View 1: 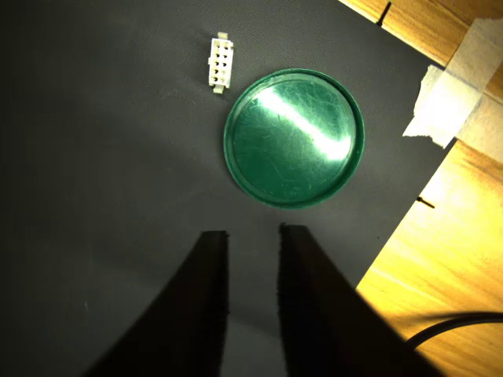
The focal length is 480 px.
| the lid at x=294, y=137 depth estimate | 10.3 inches. |
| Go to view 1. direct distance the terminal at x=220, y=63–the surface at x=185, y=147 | 1.9 inches. |
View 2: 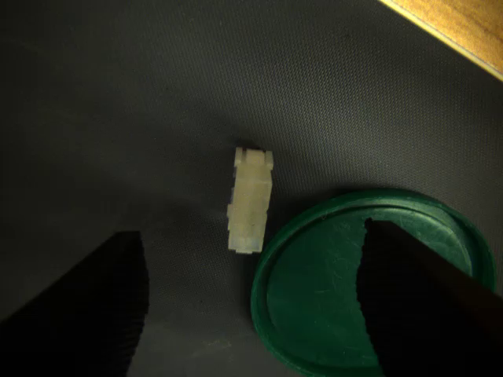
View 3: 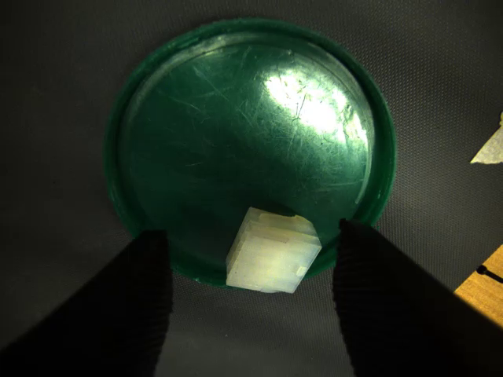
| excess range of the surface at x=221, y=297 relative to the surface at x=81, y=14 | 1.5 inches. |
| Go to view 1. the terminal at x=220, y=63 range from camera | 9.7 inches. |
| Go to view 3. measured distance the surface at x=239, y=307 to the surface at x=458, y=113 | 3.8 inches. |
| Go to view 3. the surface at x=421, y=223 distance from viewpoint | 6.4 inches. |
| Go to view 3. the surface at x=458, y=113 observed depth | 5.8 inches. |
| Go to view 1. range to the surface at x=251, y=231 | 10.9 inches. |
